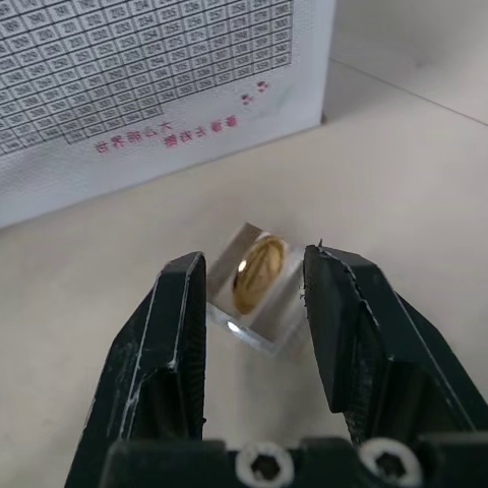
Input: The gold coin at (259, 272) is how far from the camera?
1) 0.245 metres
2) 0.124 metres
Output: 2) 0.124 metres
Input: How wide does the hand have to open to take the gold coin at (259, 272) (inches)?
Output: 0.5 inches.
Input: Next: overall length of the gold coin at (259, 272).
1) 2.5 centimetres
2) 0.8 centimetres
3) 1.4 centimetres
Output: 1) 2.5 centimetres
